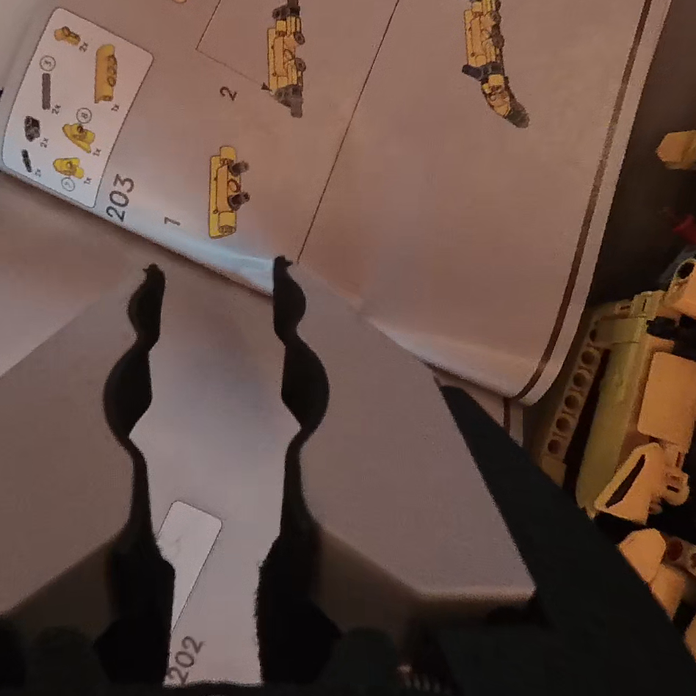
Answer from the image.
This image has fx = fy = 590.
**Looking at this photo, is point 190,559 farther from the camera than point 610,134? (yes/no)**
No

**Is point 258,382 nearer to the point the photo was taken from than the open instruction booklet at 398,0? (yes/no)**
Yes

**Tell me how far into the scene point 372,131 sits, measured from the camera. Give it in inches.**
Depth: 7.9 inches.

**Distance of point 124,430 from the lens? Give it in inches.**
Its depth is about 3.5 inches.

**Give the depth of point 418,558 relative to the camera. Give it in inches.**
It's 2.9 inches away.

